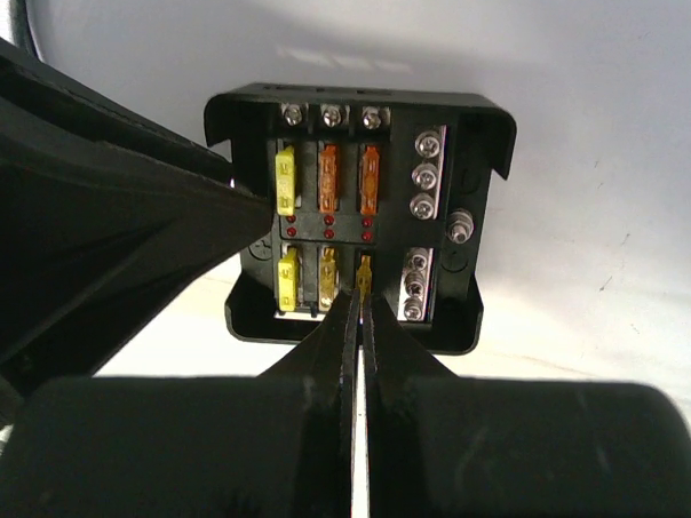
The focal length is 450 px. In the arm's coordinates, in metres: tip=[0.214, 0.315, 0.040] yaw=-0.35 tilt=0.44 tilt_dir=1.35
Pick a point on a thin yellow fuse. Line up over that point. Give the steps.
Thin yellow fuse: at (286, 157)
Where the gripper would land: (355, 284)
Offset right in the image ≈ -0.020 m
Offset up in the image ≈ 0.046 m
Image right, in the arm's axes = (cos(yaw), sin(yaw)) = (cos(-0.35), sin(-0.35)) = (0.939, -0.343)
Image up, in the arm's axes = (-sin(yaw), cos(yaw)) = (0.343, 0.939)
Move = offset right · image right + offset up · image up = -0.020 · (0.939, -0.343) + 0.046 · (0.343, 0.939) = (-0.003, 0.050) m
New position = tip + move = (0.214, 0.315) + (-0.003, 0.050) = (0.211, 0.365) m
Distance to move = √((-0.003)² + 0.050²) = 0.050 m
Lined up already (within 0.02 m)? 0.050 ≥ 0.02, so no
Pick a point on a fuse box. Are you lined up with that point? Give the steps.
Fuse box: at (374, 175)
Where the gripper would land: (355, 284)
Offset right in the image ≈ 0.006 m
Offset up in the image ≈ 0.041 m
Image right, in the arm's axes = (cos(yaw), sin(yaw)) = (cos(-0.35), sin(-0.35)) = (0.939, -0.343)
Image up, in the arm's axes = (-sin(yaw), cos(yaw)) = (0.343, 0.939)
Move = offset right · image right + offset up · image up = 0.006 · (0.939, -0.343) + 0.041 · (0.343, 0.939) = (0.020, 0.036) m
New position = tip + move = (0.214, 0.315) + (0.020, 0.036) = (0.234, 0.351) m
Distance to move = √(0.020² + 0.036²) = 0.041 m
Lined up (within 0.02 m)? 0.041 ≥ 0.02, so no
